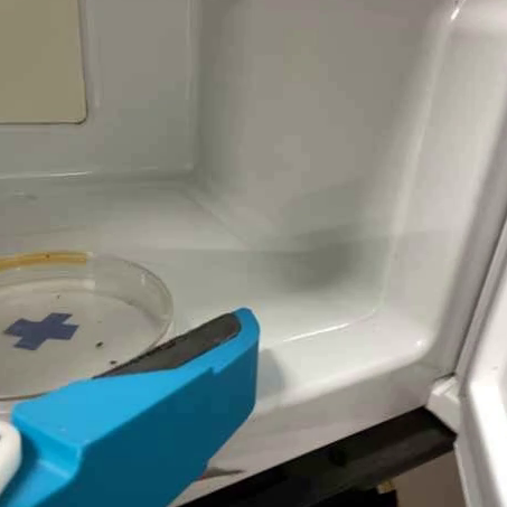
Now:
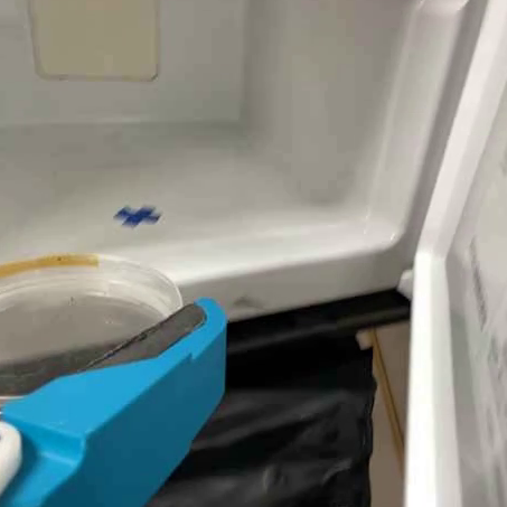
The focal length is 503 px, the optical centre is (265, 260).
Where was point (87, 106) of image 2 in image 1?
out of view
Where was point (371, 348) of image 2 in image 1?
[395, 496]
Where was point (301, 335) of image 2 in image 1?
[301, 501]
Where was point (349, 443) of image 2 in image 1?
out of view
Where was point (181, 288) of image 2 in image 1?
hidden
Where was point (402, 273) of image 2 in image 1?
[433, 385]
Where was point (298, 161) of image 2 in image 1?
[274, 224]
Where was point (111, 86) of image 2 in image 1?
[24, 132]
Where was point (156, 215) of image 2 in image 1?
[75, 331]
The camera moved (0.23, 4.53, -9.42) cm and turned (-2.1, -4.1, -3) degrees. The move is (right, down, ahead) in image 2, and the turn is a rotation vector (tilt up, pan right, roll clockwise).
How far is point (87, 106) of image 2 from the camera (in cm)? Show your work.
In image 1: out of view, so can't triangulate
Depth ≈ 43.9 cm
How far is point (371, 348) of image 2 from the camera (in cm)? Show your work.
In image 1: (395, 496)
Lens distortion: small
Corrected for the turn = (395, 496) rotated by (2.1, 4.1, 3) degrees = (419, 486)
Disparity in y = 486 − 348 = 138 px
Pixels from centre = 486 − 260 = 226 px
Depth = (focal length × move down − pixels from centre × move ahead) ÷ disparity = (503 × 4.53 − 226 × (-9.42)) ÷ 138 = (2278.59 − (-2128.92)) ÷ 138 = 4407.51 ÷ 138 = 31.9 cm
